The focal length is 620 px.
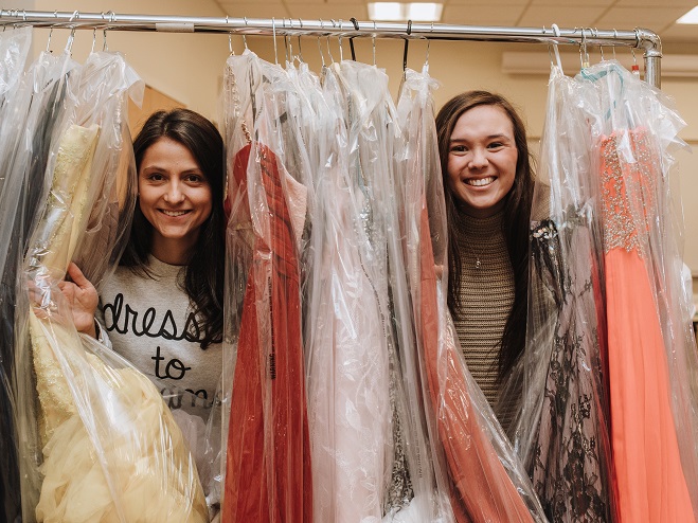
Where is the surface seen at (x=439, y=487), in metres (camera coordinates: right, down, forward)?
(0.13, 0.32, 0.89)

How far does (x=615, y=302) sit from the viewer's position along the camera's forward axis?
0.88 m

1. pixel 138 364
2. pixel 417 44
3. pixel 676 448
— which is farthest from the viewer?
pixel 417 44

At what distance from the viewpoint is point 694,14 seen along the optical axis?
378 cm

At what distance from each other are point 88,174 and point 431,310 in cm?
54

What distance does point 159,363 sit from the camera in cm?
120

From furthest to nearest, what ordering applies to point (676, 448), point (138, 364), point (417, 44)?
point (417, 44) → point (138, 364) → point (676, 448)

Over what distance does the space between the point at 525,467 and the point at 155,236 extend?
828 millimetres

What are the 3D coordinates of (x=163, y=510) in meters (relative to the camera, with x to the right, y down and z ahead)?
(-0.25, 0.34, 0.84)

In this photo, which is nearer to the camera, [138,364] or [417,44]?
[138,364]

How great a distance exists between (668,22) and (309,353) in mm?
4041

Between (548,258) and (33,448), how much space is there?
792mm

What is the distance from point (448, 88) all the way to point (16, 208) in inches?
151

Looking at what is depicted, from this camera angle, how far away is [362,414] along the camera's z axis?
2.77 feet

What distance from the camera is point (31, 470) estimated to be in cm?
85

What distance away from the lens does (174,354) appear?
1195 mm

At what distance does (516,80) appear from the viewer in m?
4.37

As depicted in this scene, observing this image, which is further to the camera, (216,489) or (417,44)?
(417,44)

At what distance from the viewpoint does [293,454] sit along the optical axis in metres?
0.81

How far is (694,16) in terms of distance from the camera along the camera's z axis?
3821 millimetres

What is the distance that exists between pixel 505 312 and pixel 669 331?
350mm

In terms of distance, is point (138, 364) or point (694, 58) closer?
point (138, 364)

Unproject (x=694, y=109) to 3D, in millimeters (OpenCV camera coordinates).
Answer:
(2480, -1092, 4496)
